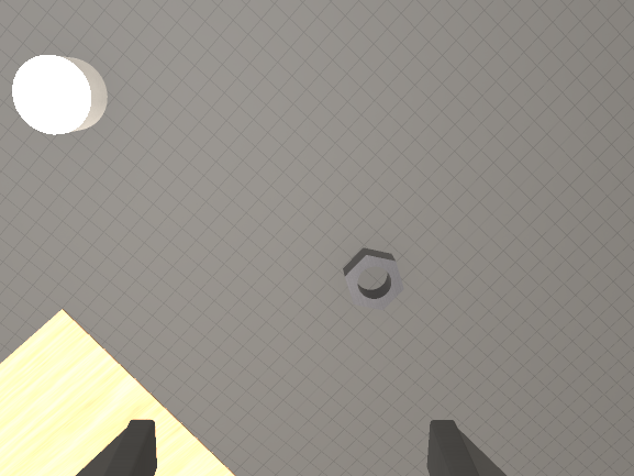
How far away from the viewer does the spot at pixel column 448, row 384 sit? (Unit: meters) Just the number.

0.323

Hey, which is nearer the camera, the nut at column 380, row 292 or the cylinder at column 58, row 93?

cylinder

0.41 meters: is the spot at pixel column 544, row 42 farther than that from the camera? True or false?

false

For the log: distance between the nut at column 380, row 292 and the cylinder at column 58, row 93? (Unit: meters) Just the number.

0.173

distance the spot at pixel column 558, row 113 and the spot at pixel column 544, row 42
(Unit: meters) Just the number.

0.034

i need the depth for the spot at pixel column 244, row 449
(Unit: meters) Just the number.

0.329

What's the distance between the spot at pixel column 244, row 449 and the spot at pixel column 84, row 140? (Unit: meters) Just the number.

0.181

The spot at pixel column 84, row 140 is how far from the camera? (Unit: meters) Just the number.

0.285

